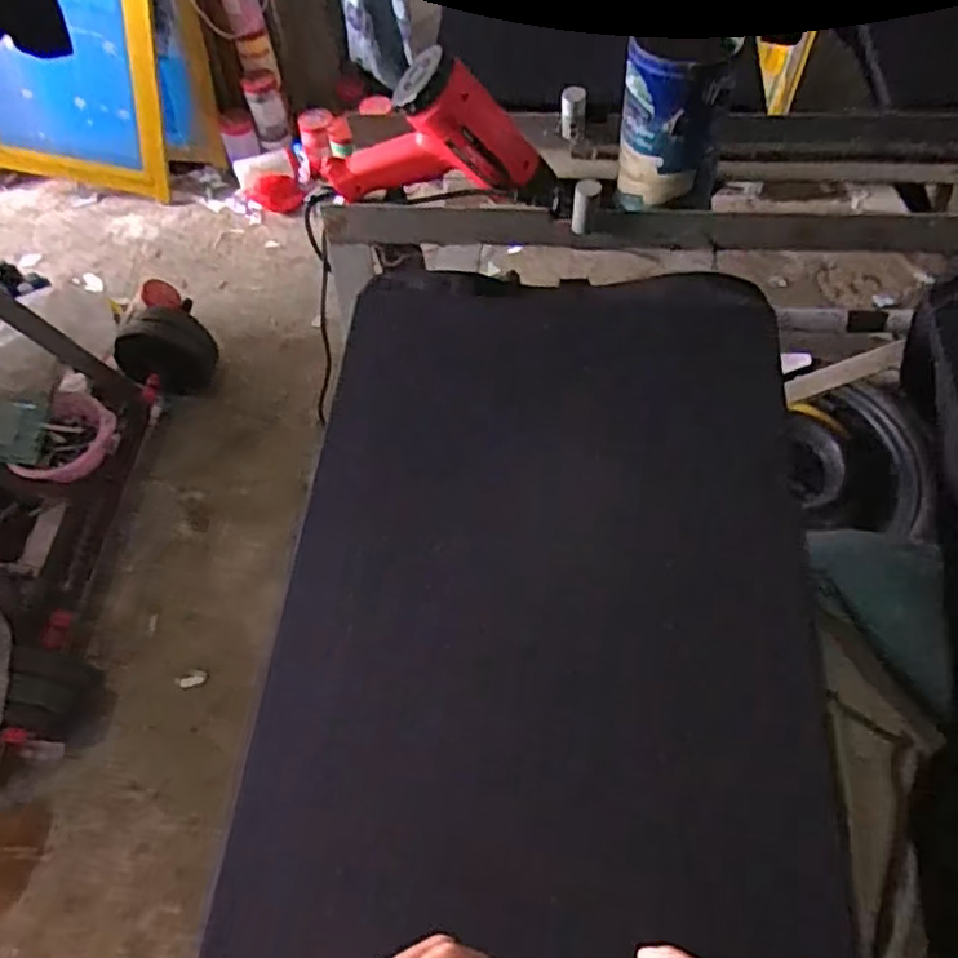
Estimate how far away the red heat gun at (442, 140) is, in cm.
80.2
